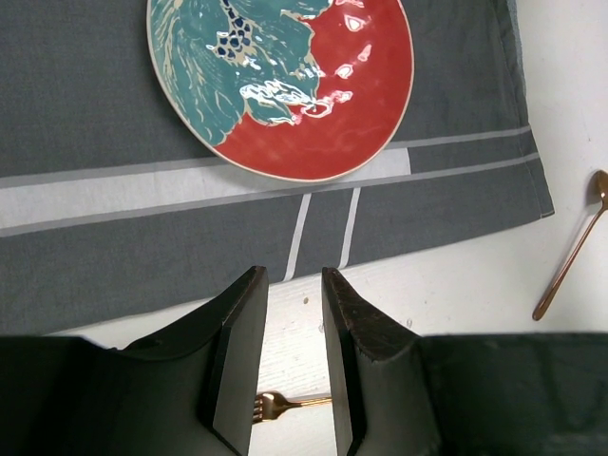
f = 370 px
the spot at (294, 273) distance from viewpoint:
30.0 centimeters
the spot at (251, 208) distance from viewpoint:
29.6 centimeters
line length the spot at (349, 57) to the spot at (294, 273):
18.9 centimeters
shallower of the spot at (107, 68) and the spot at (491, 76):
the spot at (107, 68)
